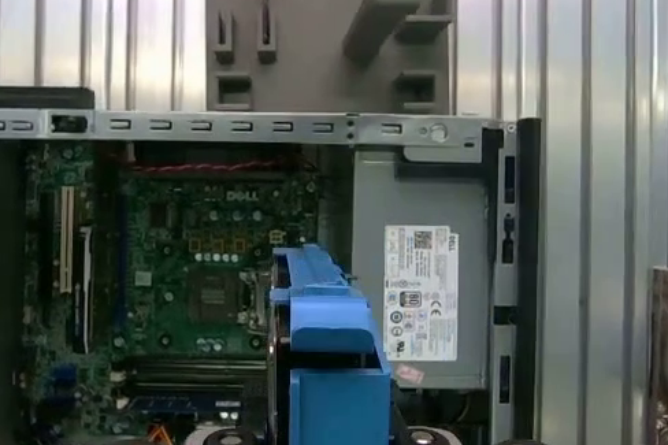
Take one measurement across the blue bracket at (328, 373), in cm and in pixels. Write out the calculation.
Physical size ≈ 2.1 cm
Edge pixels: (291, 377), (389, 368)
Size in the image = √((389 - 291)² + (377 - 368)²) = 98 px
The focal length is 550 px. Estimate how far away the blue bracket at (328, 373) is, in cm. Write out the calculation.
Distance from the camera = focal length · physical size / size in the image = 550 · 2.1 / 98 = 11.8 cm
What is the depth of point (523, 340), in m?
0.301
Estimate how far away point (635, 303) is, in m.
0.473
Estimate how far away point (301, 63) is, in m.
0.465
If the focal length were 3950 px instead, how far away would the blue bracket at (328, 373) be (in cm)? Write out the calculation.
Distance from the camera = focal length · physical size / size in the image = 3950 · 2.1 / 98 = 84.6 cm
